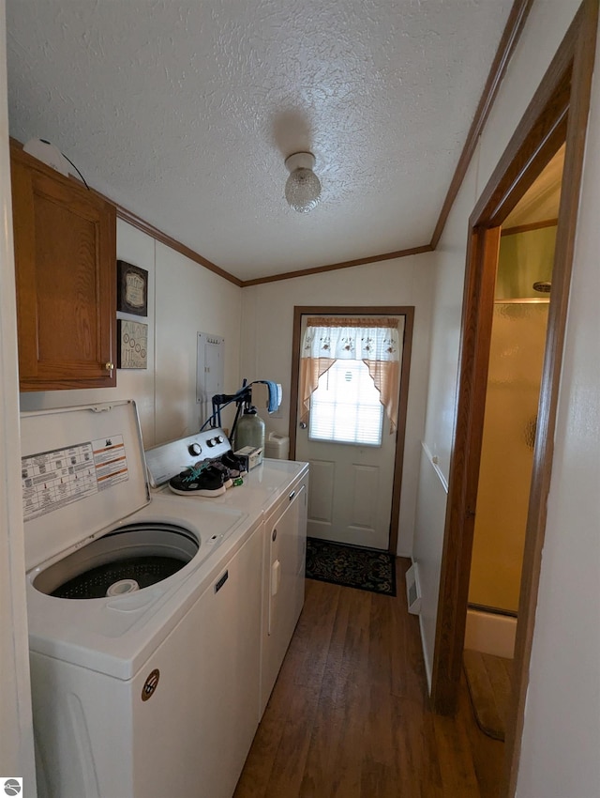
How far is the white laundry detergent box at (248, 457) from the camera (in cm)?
189.8
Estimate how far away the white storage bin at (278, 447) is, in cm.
276.4
